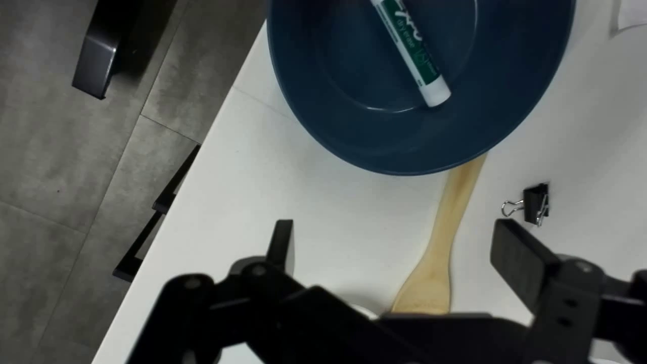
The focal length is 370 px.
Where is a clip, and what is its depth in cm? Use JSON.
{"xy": [536, 201], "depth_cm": 33.3}
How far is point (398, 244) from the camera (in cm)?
34.7
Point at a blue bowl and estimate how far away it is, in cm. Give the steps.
Position in the image: (515, 96)
Edge pixels: (280, 87), (547, 87)
Size in pixels = 547 - 280 = 267 px
True size ≈ 15.8 cm
Depth = focal length · true size / size in pixels = 370 · 15.8 / 267 = 21.9 cm
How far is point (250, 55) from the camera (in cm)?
26.7
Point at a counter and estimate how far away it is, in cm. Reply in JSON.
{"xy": [348, 212], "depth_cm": 32.7}
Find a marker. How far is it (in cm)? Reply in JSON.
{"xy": [412, 51], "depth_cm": 25.5}
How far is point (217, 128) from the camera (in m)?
0.28
